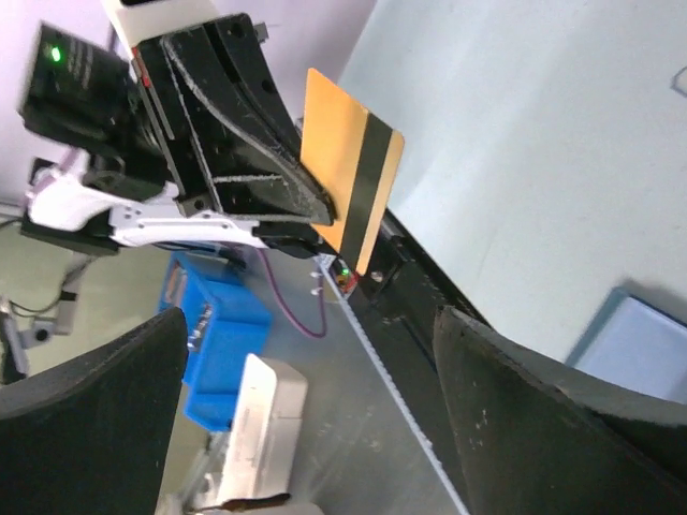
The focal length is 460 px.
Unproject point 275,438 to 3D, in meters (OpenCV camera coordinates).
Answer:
(-0.098, 0.258, 0.651)

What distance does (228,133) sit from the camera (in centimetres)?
24.3

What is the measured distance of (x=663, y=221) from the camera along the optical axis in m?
0.352

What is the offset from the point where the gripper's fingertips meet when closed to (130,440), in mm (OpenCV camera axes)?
(-36, 22, -52)

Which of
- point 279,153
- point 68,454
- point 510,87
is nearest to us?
point 68,454

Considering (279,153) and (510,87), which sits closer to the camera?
(279,153)

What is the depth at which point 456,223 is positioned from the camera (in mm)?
508

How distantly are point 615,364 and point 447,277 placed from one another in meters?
0.190

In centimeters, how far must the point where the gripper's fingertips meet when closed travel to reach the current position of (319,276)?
55.2

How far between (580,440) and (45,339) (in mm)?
962

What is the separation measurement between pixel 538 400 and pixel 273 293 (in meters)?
0.744

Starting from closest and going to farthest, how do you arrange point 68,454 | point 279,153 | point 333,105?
point 68,454
point 333,105
point 279,153

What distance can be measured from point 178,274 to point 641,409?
915 mm

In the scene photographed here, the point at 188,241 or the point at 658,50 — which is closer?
the point at 658,50

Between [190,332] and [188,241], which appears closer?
[190,332]

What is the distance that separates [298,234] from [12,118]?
480mm

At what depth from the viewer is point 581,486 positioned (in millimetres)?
71

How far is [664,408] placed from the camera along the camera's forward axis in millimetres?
71

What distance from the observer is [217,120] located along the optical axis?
0.790ft

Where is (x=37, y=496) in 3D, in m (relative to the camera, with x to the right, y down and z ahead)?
(-0.045, 0.035, 0.064)

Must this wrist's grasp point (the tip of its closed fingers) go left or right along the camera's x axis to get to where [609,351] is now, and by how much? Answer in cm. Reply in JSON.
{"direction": "right", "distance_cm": 20.8}

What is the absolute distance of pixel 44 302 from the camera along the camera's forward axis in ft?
2.736

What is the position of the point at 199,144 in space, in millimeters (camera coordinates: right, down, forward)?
(-78, -61, 243)

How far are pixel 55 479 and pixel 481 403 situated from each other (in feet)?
0.285

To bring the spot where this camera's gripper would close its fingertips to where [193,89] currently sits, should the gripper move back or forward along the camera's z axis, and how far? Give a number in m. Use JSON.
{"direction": "forward", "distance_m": 0.074}

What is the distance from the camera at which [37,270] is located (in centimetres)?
80.1

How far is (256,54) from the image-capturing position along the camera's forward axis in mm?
240
